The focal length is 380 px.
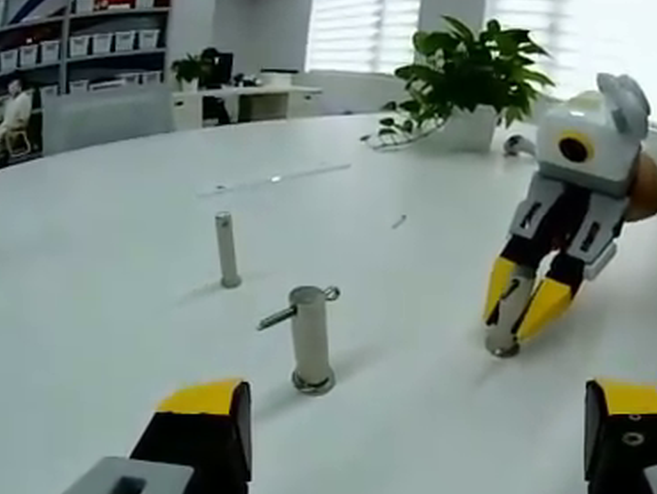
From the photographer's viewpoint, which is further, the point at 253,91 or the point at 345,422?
the point at 253,91

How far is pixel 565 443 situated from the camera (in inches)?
6.33

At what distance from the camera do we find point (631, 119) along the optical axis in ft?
0.58

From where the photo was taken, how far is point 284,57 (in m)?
4.37

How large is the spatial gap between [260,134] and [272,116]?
2.59m

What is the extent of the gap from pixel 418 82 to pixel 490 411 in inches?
34.42

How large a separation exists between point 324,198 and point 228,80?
3.45 meters

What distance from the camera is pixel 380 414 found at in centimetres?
19.8

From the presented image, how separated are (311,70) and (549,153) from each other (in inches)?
169.93

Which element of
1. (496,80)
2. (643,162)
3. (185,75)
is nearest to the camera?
(643,162)

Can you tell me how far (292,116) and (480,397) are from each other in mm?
3343

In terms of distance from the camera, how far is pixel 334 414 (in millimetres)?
199

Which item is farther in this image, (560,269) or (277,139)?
(277,139)

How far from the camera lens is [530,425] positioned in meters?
0.18

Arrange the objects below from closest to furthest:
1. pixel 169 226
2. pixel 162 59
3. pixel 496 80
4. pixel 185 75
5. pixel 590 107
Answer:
pixel 590 107 → pixel 169 226 → pixel 496 80 → pixel 185 75 → pixel 162 59

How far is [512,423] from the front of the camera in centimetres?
18.1

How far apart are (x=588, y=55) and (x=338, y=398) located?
2.57 metres

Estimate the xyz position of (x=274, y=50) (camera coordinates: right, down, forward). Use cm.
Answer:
(-83.9, -257.2, 451.4)

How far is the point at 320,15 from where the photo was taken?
3740 mm

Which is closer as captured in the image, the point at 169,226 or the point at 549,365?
the point at 549,365

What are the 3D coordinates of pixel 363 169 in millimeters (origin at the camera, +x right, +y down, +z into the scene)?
(62, -141, 674)

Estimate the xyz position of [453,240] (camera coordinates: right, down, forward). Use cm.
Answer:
(14.1, -0.6, 40.7)

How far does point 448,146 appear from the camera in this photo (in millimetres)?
933
